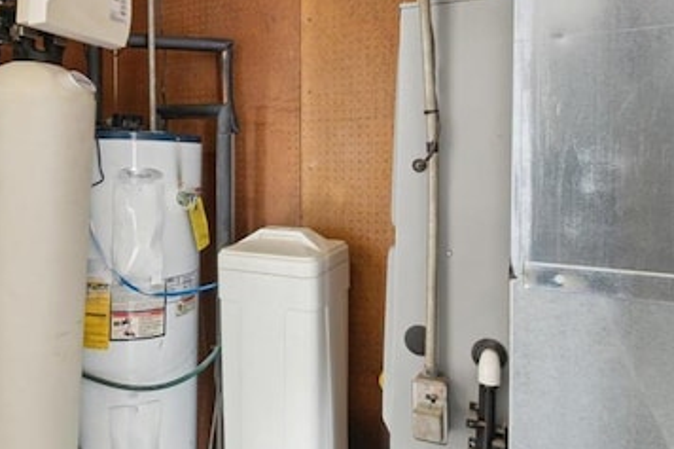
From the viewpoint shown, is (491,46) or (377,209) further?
(377,209)

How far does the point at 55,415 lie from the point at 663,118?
1.44m

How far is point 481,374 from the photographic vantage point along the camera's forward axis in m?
1.32

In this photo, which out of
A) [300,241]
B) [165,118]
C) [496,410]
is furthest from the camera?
[165,118]

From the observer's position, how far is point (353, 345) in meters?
2.07

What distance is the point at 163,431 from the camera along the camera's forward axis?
1860mm

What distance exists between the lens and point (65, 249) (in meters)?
1.42

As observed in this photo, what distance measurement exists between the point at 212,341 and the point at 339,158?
2.75ft

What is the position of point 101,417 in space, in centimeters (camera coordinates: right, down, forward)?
(-71, 57, 176)

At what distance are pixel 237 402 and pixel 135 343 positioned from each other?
1.14 ft

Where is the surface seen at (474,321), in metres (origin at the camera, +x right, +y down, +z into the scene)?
(0.29, 0.21, 1.39)

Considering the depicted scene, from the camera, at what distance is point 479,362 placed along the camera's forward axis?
1337 millimetres

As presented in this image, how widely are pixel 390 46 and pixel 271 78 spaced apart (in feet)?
1.47

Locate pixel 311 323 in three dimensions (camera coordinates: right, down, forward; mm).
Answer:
(-77, 265, 1667)

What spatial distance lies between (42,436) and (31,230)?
52cm

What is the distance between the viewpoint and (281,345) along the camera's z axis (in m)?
1.70

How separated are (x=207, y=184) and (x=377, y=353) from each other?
2.80 ft

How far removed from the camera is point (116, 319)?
67.7 inches

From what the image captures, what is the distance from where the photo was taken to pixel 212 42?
2035 millimetres

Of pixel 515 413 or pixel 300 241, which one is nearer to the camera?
pixel 515 413

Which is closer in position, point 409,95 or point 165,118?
point 409,95

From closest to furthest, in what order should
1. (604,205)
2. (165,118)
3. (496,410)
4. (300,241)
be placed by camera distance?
(604,205), (496,410), (300,241), (165,118)

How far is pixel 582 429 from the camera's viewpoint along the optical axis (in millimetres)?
1009
